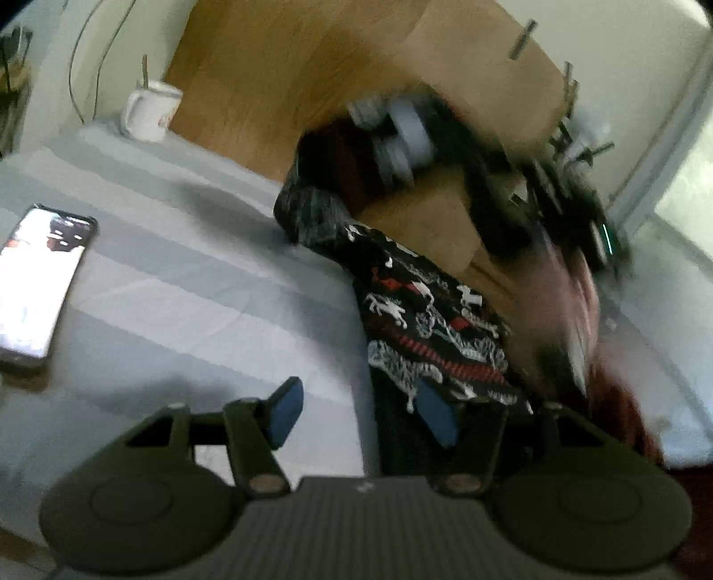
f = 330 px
> Measure how far pixel 382,532 and pixel 116,129 are from each other. [millimetres] Reply in plain English.
roughly 573 mm
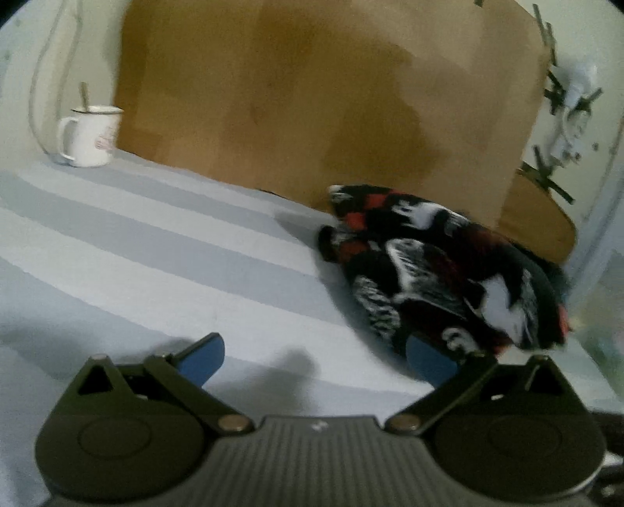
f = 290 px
> Measure how far pixel 545,229 and pixel 284,322 are from each other. [millimetres] Reply in plain English.
roughly 630 mm
